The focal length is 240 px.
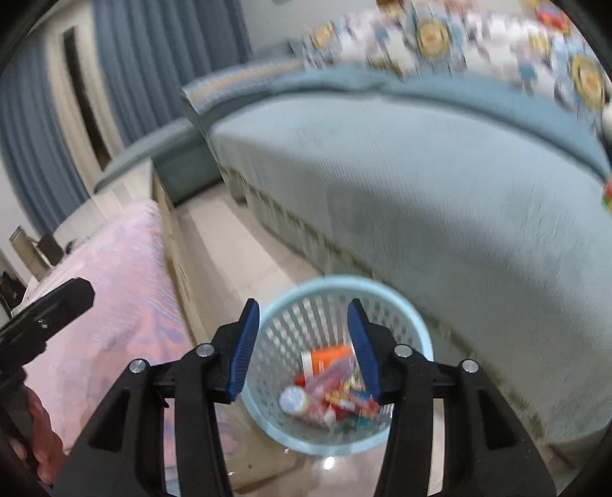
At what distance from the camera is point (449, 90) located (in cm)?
40.5

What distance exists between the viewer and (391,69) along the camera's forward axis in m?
0.644

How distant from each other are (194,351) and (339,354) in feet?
1.372

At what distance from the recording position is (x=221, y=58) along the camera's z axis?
1612 millimetres

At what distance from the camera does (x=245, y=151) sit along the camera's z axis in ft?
2.149

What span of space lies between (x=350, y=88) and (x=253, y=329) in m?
0.772

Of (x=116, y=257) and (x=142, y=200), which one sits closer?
(x=116, y=257)

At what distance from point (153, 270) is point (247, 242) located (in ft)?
2.142

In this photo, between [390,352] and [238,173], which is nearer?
[390,352]

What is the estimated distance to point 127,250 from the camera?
306 mm

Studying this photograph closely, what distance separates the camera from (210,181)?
52.18 inches

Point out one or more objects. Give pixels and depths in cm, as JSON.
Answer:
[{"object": "basket", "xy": [417, 325], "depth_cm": 29.9}, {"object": "trash", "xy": [329, 382], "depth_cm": 37.9}, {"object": "sofa", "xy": [440, 183], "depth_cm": 25.8}]

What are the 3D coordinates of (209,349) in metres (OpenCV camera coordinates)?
(-0.035, 0.036, 0.076)

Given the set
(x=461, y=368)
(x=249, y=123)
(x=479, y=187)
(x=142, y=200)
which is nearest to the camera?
(x=461, y=368)

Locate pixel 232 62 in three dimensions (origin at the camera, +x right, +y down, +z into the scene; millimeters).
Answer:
(-723, -1842, 1697)

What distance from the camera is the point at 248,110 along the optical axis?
847mm

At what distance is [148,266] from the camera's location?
0.263m

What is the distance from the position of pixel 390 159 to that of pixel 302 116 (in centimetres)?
35.6
